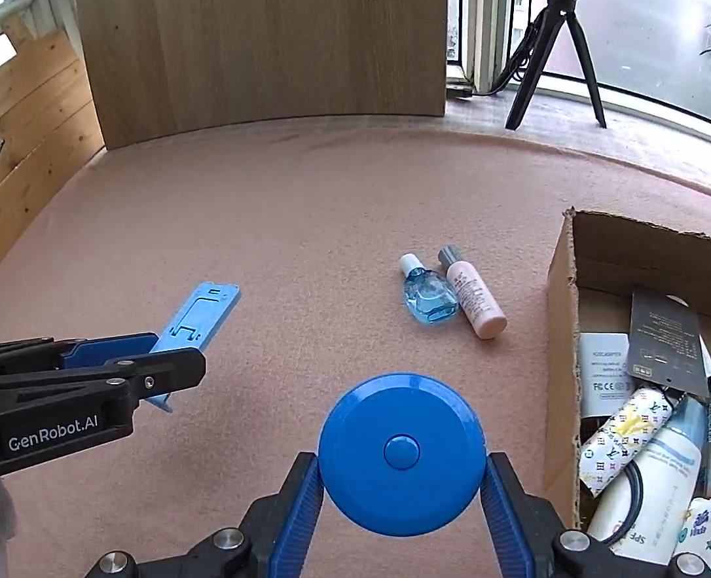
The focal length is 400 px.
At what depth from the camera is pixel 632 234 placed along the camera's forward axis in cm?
20.9

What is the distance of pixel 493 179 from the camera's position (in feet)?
1.143

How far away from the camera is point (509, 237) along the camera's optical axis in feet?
0.968

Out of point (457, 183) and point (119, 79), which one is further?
point (119, 79)

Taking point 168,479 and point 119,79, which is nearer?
point 168,479

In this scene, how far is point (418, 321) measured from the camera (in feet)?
0.831

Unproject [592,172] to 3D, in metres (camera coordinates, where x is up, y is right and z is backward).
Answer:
(0.129, 0.234, -0.350)

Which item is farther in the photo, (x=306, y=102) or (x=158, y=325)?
(x=306, y=102)

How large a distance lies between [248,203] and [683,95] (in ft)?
2.093

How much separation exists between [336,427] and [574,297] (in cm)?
13.1

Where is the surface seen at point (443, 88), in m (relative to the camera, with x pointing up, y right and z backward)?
(0.240, 0.095, -0.427)

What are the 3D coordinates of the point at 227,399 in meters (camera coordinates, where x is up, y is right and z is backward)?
(-0.065, -0.080, -0.235)

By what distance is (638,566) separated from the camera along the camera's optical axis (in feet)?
0.176

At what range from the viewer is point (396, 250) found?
11.74 inches

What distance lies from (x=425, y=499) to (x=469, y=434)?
0.021 m

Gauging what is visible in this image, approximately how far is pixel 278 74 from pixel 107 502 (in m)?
0.484

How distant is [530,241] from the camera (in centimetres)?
29.0

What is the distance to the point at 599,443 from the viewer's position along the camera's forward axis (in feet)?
0.498

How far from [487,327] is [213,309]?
0.153 m

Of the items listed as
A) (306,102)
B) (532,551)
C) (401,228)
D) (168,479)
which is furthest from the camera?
(306,102)

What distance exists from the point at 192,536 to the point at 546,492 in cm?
19.1

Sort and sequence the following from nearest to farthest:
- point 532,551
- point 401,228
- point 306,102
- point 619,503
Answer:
point 532,551 < point 619,503 < point 401,228 < point 306,102

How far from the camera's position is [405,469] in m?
0.099
